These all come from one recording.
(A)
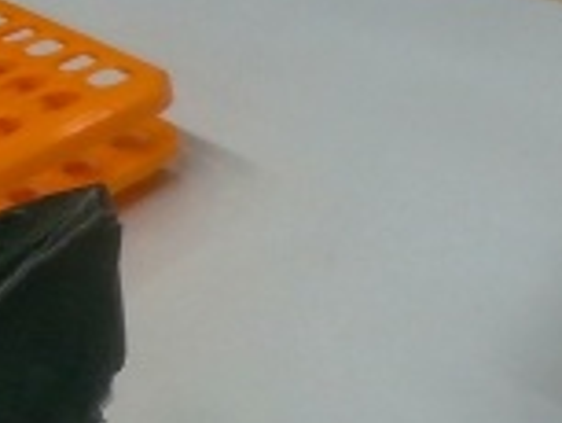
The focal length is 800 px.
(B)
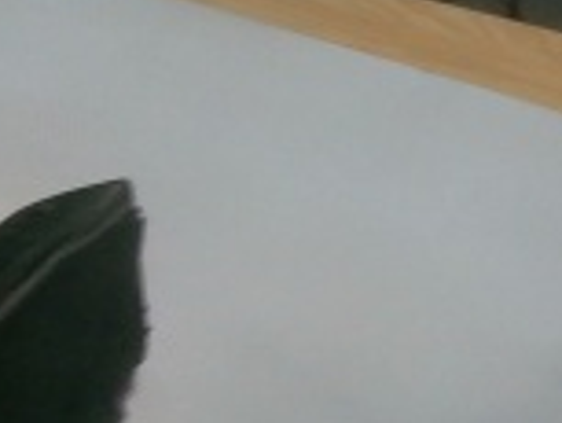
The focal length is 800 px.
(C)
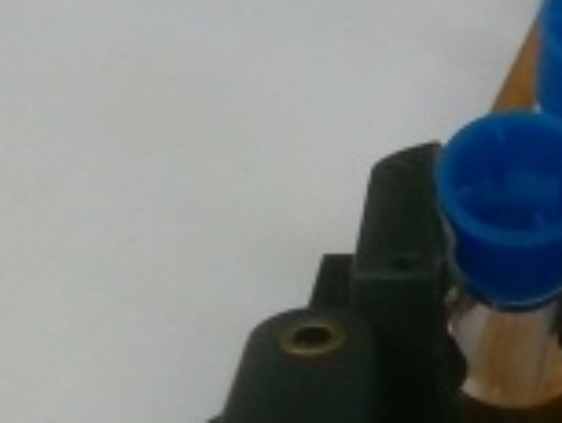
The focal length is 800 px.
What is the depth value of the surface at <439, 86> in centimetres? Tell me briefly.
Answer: I'd say 26cm.
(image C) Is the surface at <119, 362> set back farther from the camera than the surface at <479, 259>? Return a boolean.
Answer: True
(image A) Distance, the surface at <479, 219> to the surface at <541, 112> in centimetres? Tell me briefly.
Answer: I get 8cm.
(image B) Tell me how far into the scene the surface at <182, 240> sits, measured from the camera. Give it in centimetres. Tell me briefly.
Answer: 37cm or so.
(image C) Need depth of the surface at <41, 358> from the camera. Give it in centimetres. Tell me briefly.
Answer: 23cm or so.
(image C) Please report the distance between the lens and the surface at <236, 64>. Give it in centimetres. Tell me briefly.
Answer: Around 28cm.
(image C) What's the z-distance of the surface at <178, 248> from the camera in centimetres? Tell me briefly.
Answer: That's 24cm.
